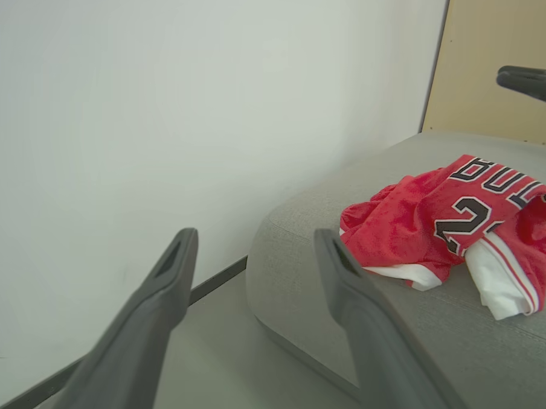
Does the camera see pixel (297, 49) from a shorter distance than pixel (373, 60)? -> Yep.
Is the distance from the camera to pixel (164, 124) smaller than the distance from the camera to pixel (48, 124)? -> Nope.
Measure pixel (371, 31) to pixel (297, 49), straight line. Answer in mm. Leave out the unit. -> 497
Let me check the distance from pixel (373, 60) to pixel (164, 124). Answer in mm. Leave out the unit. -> 1001
